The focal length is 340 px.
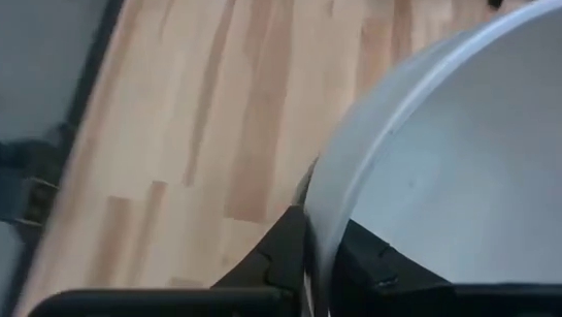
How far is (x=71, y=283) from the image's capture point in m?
0.346

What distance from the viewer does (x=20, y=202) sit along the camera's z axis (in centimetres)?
30.9

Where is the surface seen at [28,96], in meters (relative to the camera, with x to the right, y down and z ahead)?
(-0.298, -0.073, 0.386)

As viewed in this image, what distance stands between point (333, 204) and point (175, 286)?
0.328m

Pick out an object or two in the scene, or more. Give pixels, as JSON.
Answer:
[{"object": "top bowl", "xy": [482, 158]}]

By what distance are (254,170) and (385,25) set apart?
10.98 inches

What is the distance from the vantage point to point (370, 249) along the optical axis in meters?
0.073

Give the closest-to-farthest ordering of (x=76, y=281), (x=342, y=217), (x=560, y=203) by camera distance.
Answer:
1. (x=342, y=217)
2. (x=560, y=203)
3. (x=76, y=281)

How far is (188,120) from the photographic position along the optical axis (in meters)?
0.404

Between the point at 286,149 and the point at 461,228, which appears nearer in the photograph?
the point at 461,228

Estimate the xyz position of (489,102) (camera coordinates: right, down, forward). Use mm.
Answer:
(78, -21, 126)

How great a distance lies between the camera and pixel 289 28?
1.483ft

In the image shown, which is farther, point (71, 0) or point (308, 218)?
point (71, 0)

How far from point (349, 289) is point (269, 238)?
22 millimetres

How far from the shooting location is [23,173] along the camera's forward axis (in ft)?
1.049

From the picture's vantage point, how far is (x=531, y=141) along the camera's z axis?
136 millimetres

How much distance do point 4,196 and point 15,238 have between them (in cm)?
6.2

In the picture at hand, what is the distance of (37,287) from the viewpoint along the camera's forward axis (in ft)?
1.120
